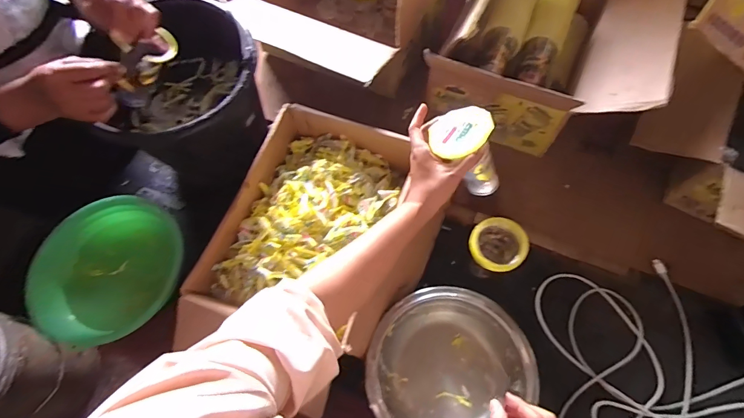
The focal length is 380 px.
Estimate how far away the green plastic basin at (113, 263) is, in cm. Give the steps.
Opposite edges: (27, 271), (180, 271)
Physical span ≈ 25.0 cm
Span in the image = 180 - 27 = 153 px
Depth = focal length · physical span / span in the image = 380 · 25.0 / 153 = 62.1 cm
